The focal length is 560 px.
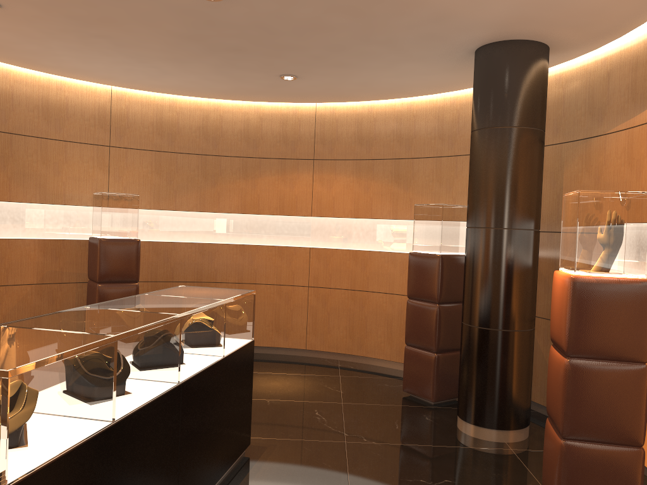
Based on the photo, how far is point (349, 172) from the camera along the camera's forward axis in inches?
282

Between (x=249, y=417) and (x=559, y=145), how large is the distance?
146 inches

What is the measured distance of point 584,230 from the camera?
10.8 ft

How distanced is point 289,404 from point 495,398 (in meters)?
1.93

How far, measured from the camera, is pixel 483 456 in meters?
4.32

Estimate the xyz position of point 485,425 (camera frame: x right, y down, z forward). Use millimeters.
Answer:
(1351, 1524, 4669)

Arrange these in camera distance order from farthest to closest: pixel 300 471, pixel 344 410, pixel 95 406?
1. pixel 344 410
2. pixel 300 471
3. pixel 95 406

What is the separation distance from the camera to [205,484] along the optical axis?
11.1ft

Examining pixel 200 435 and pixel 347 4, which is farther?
pixel 347 4

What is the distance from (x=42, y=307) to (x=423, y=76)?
4.96 m

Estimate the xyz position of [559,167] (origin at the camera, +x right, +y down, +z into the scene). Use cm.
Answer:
(221, -70, 525)

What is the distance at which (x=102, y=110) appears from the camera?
22.2ft

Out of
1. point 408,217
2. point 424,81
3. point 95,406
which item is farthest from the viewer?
point 408,217

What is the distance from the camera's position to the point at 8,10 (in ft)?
14.4

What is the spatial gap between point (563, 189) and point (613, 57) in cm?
118

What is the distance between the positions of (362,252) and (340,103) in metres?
1.93

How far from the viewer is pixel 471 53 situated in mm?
4952

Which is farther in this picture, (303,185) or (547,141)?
(303,185)

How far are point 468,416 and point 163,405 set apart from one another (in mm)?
2910

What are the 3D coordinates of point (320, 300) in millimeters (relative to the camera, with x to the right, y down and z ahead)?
(-37, 755, 7313)

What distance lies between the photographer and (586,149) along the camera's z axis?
16.2 feet

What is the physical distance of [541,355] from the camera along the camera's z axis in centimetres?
540

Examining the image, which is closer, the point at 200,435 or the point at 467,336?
the point at 200,435
